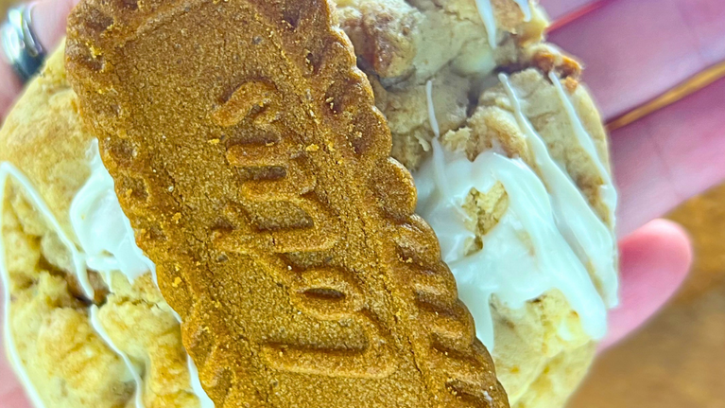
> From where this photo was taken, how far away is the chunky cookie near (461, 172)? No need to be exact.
14 centimeters
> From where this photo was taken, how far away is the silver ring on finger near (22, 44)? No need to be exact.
17 centimeters
